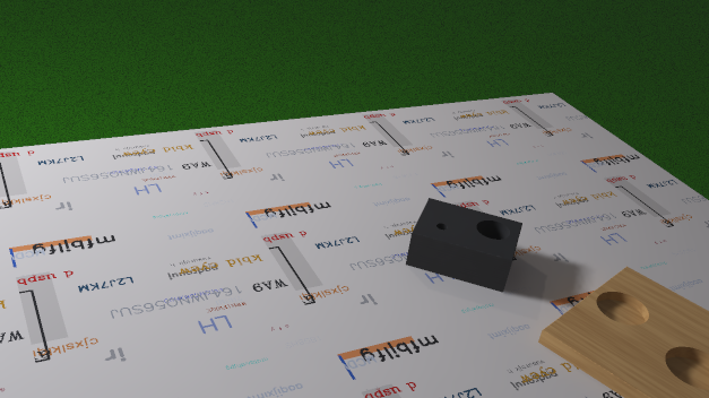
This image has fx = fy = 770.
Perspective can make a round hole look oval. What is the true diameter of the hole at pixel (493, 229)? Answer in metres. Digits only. 0.026
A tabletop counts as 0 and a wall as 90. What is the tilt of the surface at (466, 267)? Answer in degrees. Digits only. 90
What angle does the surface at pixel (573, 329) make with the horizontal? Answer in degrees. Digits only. 0
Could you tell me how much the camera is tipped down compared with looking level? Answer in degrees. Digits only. 31
